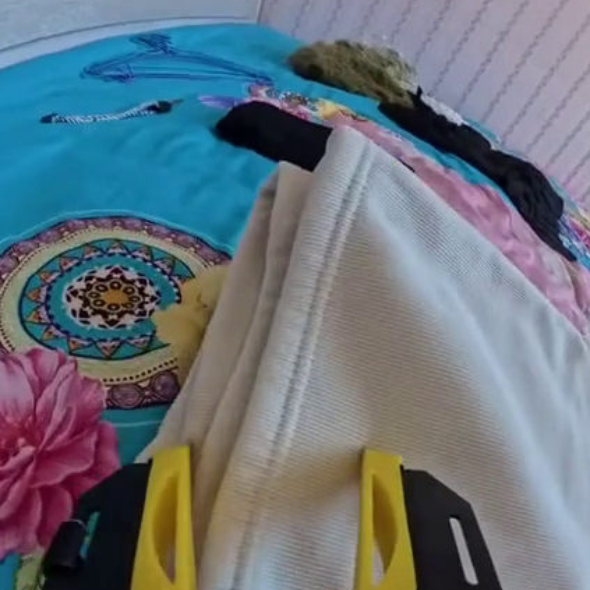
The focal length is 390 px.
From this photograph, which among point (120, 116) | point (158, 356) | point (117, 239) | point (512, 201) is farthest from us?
point (512, 201)

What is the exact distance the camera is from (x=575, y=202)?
160.2cm

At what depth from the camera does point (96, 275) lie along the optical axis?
274 mm

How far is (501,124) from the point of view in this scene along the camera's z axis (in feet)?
5.92

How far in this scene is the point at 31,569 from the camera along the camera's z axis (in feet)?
0.49

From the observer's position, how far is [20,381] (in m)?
0.20

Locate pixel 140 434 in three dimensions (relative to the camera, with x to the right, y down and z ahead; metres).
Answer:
(-0.083, 0.069, 0.189)

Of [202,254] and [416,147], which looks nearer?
[202,254]

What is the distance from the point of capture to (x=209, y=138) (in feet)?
1.72

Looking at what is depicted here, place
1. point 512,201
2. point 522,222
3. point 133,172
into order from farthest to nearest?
point 512,201 > point 522,222 > point 133,172

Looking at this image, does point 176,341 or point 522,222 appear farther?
point 522,222

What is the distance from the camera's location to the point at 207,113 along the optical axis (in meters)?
0.60

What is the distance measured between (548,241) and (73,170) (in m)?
0.89

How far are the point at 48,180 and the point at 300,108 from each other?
55.4 cm

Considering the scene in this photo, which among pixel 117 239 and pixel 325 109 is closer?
pixel 117 239

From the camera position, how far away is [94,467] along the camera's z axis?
17.5 cm

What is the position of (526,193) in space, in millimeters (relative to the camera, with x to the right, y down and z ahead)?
(593, -310, 960)

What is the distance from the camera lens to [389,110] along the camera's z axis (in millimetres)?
1034

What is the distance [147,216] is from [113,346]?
0.15 metres

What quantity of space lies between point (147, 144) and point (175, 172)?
7.7cm

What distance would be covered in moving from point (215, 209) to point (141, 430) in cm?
24.7

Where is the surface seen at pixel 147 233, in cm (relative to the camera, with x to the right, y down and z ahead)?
(-12.1, -5.7, 32.5)

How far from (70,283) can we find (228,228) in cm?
15.2
